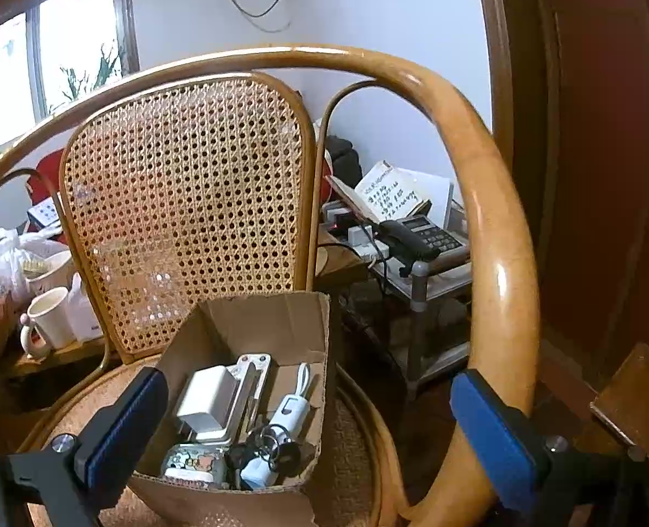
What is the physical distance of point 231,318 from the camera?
0.401 m

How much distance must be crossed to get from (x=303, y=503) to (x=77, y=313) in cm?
52.3

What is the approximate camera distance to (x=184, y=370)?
327mm

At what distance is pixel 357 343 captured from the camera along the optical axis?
3.607ft

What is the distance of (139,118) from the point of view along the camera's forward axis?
39.5 centimetres

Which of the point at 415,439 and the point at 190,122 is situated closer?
the point at 190,122

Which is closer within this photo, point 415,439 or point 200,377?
point 200,377

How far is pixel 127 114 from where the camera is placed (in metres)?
0.392

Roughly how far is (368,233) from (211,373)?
652 millimetres

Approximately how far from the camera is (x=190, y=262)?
44.8 centimetres

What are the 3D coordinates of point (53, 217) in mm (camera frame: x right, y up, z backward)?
(-1287, 232, -1215)

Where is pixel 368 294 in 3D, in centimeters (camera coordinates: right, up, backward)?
(13.4, -9.4, -102.4)

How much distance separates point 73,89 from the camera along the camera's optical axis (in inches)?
59.95

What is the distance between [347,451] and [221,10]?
232.6 cm

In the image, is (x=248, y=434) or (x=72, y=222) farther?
(x=72, y=222)

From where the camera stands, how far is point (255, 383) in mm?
364

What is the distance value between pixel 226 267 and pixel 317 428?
0.806 feet

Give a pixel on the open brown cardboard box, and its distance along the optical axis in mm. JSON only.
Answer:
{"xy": [257, 504], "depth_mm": 172}
